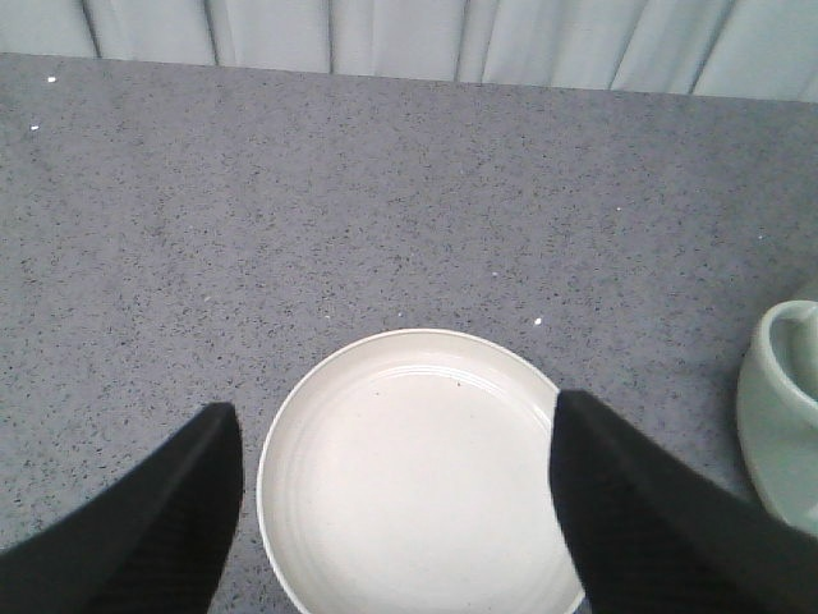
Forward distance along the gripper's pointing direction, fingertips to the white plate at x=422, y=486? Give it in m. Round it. 0.20 m
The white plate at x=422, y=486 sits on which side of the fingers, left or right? right
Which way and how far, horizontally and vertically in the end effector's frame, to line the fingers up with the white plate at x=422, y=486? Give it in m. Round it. right 0.02 m; down 0.18 m
